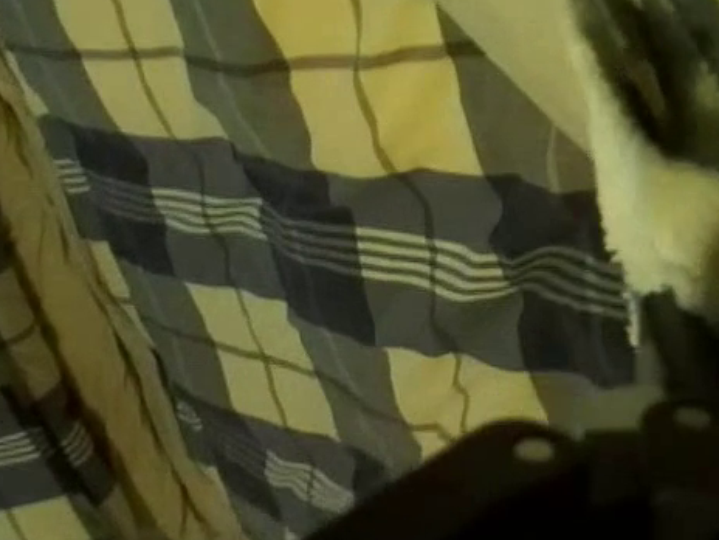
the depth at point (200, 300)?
113.2 centimetres

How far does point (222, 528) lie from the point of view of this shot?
154.1 centimetres

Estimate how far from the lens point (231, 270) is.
104.4 centimetres

